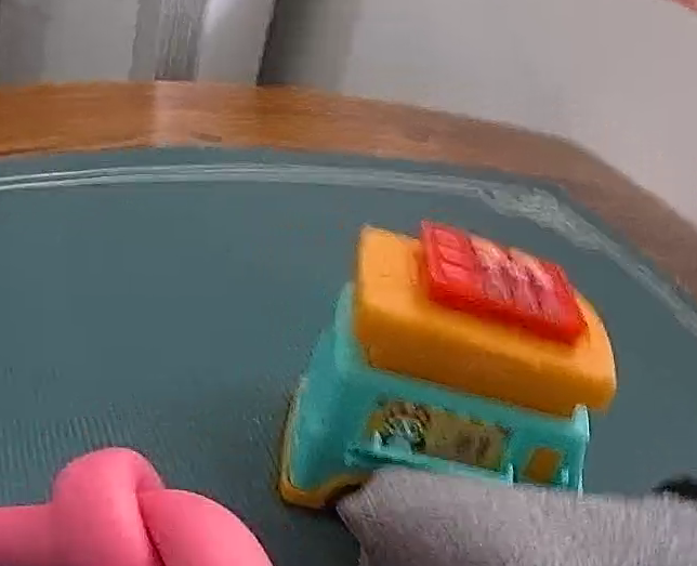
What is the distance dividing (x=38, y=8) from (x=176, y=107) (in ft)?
2.889

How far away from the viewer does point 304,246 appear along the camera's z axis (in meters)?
0.284

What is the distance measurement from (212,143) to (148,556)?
1.055 feet

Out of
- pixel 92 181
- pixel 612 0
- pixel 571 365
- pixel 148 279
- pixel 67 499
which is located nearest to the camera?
pixel 67 499

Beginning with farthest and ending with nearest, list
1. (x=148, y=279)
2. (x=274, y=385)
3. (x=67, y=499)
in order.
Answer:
(x=148, y=279) > (x=274, y=385) > (x=67, y=499)

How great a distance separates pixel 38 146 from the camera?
0.334 m

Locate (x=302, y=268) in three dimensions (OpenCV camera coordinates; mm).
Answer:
(-18, -6, 266)

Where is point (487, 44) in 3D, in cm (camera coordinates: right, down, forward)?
(20.5, -35.2, 91.0)

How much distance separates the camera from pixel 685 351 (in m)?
0.324

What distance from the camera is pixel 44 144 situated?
339mm

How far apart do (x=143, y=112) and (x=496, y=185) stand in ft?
0.783

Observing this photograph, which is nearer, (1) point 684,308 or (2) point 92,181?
(2) point 92,181

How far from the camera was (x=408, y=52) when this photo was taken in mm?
1057

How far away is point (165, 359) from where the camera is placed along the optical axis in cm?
19.3

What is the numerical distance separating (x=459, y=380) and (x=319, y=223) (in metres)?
0.182

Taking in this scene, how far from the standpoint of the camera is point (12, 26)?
3.692 feet

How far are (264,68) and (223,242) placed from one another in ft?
4.263

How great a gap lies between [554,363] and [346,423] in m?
0.047

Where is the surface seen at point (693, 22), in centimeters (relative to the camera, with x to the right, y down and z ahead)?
(38.5, -31.7, 63.7)

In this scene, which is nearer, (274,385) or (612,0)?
(274,385)

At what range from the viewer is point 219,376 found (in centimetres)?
19.3

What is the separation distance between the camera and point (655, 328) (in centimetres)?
33.3

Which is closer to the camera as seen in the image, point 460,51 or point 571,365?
point 571,365
